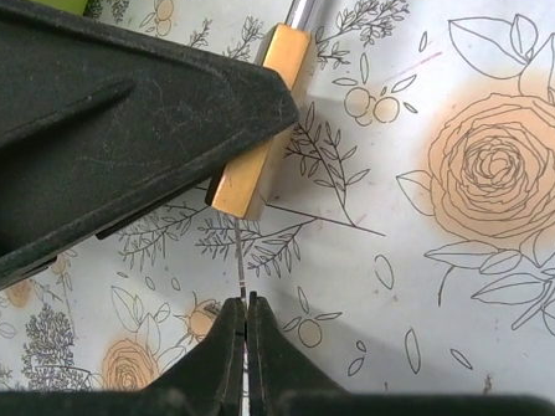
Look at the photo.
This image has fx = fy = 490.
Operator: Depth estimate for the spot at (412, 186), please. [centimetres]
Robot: Somewhere near 14.7 cm.
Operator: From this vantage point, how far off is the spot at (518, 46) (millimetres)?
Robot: 135 mm, roughly.
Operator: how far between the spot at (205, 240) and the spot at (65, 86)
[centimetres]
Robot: It's about 9.8 cm.
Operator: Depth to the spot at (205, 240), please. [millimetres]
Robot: Approximately 191 mm.
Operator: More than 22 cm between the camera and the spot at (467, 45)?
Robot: Nope
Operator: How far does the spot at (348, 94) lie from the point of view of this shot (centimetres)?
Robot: Depth: 16.2 cm.
